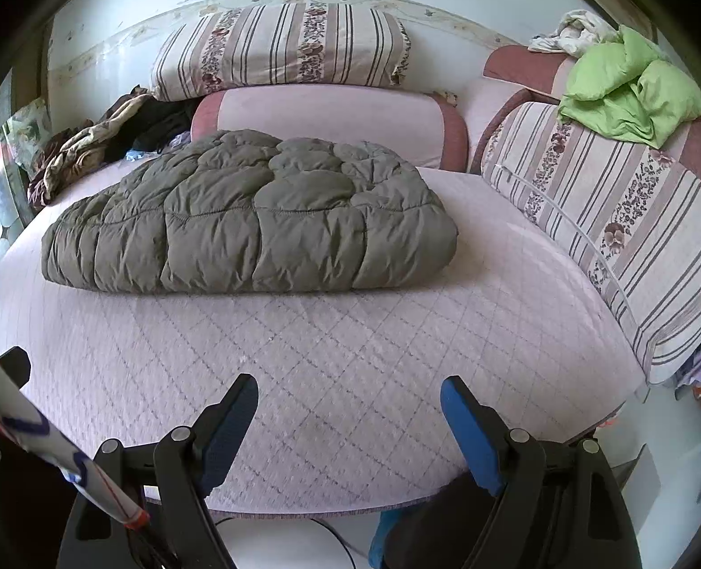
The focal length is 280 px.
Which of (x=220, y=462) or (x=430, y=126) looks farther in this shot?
(x=430, y=126)

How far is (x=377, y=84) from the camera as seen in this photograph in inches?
25.28

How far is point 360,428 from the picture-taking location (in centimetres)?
18.9

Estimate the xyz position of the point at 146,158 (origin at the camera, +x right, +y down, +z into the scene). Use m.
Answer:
(-0.584, -0.378, 0.574)

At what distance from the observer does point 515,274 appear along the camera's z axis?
364mm

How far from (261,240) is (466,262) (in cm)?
27.6

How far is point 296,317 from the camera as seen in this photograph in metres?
0.260

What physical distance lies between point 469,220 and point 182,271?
1.535ft

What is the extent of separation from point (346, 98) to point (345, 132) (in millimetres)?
105

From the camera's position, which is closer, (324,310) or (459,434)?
(459,434)

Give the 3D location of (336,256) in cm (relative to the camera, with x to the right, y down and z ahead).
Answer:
(-1.2, -2.5, 24.6)

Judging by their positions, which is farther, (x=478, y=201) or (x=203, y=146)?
(x=478, y=201)

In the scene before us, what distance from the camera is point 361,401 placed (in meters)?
0.204

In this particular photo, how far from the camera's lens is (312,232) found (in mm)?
236

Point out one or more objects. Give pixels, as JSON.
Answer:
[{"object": "green garment", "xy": [626, 97]}]

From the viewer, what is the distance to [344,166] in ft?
1.108

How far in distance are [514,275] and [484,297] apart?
0.324 feet

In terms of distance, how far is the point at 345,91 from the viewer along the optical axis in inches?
24.51
